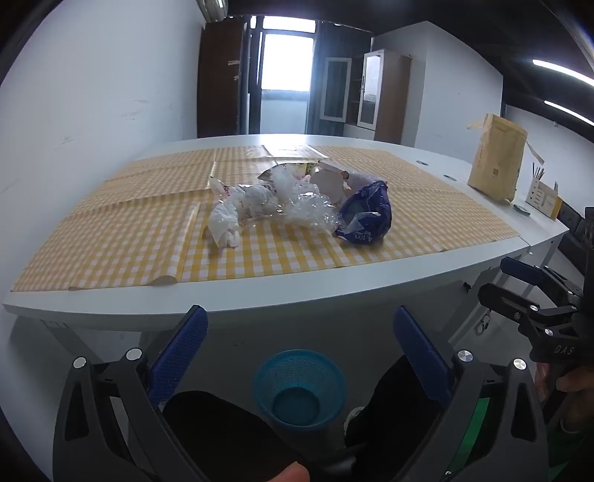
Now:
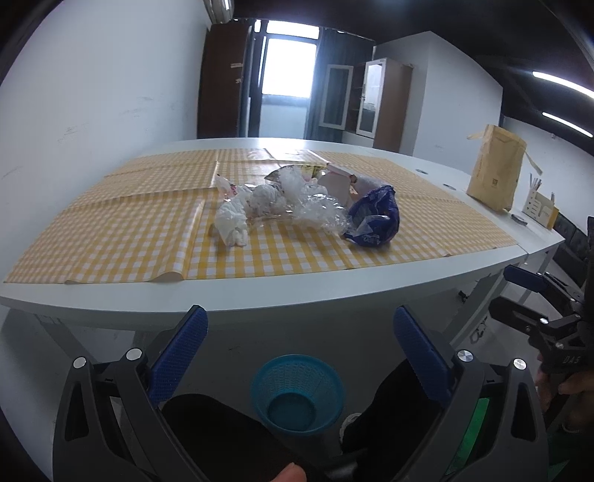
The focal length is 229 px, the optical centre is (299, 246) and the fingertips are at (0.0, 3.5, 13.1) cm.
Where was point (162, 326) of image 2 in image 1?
[161, 326]
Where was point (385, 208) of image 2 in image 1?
[377, 205]
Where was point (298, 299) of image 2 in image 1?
[289, 299]
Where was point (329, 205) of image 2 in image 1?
[319, 204]
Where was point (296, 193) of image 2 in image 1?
[287, 192]
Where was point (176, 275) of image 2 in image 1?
[171, 279]
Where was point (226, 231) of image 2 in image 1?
[219, 233]
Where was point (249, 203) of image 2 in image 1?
[242, 204]
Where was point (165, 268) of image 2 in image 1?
[160, 272]
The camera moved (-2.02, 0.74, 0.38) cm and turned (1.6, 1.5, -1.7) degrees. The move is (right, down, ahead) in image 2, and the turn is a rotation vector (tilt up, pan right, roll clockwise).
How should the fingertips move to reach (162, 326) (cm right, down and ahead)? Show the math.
In image 1: (161, 326)
Lens distortion: too large to triangulate
Depth by eye ≈ 18.7 cm
Right of the camera ≈ -13.6 cm
Down from the camera ≈ 8.0 cm
From the fingertips = (right, down, depth) - fingertips = (-13.6, 8.0, 18.7) - (0.0, 3.5, 13.1) = (-13.6, 4.5, 5.6) cm
Between the fingers? no
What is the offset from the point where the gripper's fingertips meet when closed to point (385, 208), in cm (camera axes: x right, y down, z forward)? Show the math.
In image 1: (377, 205)
Lens distortion: too large to triangulate
Depth by eye ≈ 31.2 cm
Right of the camera ≈ 12.5 cm
Down from the camera ≈ -5.4 cm
From the fingertips = (right, down, depth) - fingertips = (12.5, -5.4, 31.2) - (0.0, 3.5, 13.1) = (12.5, -8.9, 18.1) cm
Between the fingers? no
